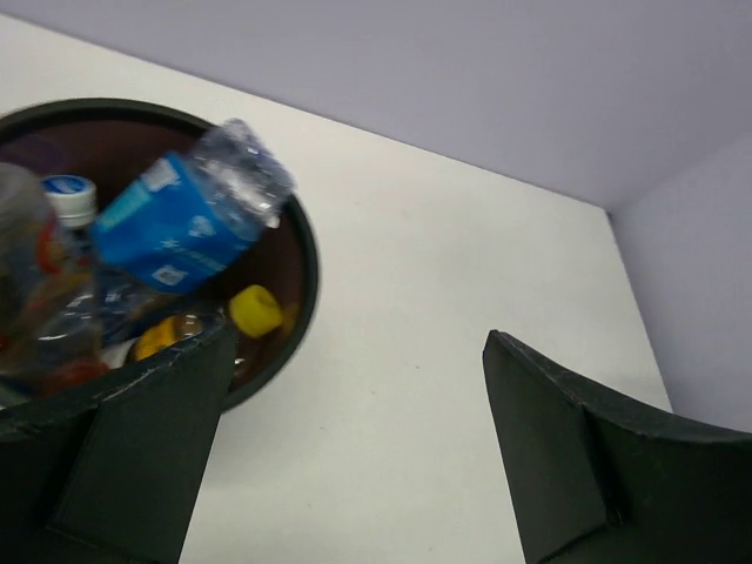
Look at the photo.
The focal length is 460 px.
lateral move to align with the yellow cap (millimeters) = left by 72
the bottles from gripper fingertips (millimeters) = 158
the yellow cap along-axis offset from the gripper tips (millimeters) = 94
lateral correction for the bin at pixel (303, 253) = left
